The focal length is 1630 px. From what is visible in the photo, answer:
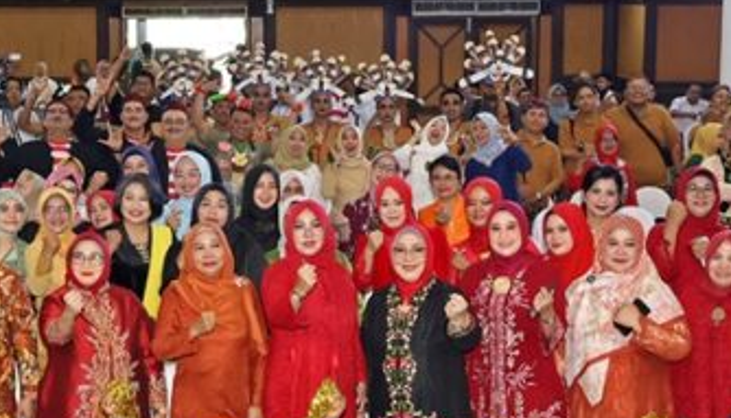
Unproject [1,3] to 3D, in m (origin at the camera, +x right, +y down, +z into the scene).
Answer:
(-4.63, -2.62, 20.60)

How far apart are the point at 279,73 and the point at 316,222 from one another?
939 cm

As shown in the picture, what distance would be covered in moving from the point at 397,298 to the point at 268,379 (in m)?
0.62

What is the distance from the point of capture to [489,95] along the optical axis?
48.3ft

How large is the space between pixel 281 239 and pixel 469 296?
165 centimetres

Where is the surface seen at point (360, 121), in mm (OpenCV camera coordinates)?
(-56, -839, 15793)

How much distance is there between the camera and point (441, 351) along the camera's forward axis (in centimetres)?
651

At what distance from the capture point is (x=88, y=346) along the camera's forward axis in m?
6.34

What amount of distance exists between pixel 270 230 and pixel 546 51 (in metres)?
14.0

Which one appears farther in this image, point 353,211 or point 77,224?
point 353,211

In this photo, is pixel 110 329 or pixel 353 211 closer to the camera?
pixel 110 329

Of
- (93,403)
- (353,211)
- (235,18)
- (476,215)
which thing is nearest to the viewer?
(93,403)

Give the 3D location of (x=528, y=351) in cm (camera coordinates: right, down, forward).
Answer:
(65, 57, 663)

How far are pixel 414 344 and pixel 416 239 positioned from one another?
0.42m

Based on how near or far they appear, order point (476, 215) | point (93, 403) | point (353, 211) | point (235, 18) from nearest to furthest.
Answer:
point (93, 403) < point (476, 215) < point (353, 211) < point (235, 18)

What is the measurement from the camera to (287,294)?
6527mm

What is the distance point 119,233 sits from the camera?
7211mm

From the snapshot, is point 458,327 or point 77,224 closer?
point 458,327

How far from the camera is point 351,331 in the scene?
660cm

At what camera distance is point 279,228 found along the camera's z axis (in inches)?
313

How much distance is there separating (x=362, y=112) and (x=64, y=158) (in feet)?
22.4

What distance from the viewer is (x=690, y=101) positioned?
17996mm

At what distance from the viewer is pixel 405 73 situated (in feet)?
49.7
